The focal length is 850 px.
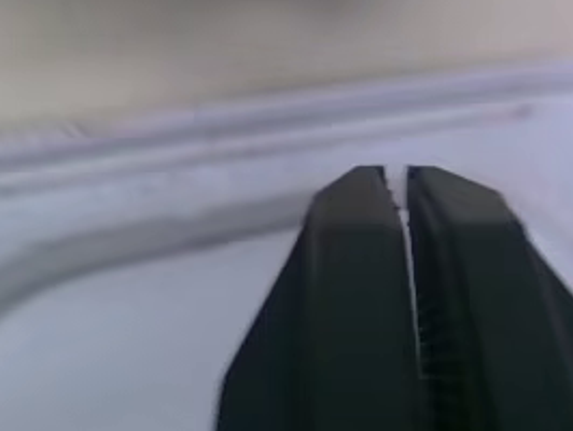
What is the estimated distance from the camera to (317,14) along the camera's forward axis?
0.677ft

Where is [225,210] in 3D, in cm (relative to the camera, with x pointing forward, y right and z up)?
(16.7, -1.2, 0.1)

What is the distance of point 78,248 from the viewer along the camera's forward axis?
156 millimetres

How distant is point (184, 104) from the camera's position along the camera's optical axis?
0.18m

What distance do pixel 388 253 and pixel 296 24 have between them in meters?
0.14

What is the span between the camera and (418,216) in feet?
0.27

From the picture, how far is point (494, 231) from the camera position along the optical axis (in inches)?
2.99

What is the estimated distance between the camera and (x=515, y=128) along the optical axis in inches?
7.74

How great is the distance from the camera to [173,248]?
16.0 centimetres

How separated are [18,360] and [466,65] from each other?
4.88 inches

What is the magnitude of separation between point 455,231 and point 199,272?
88 mm

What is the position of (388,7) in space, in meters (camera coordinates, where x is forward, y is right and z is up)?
(0.214, 0.026, 0.053)

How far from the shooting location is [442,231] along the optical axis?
0.08m

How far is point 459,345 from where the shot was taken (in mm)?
66

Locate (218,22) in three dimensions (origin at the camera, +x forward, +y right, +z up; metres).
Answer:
(0.197, -0.016, 0.045)
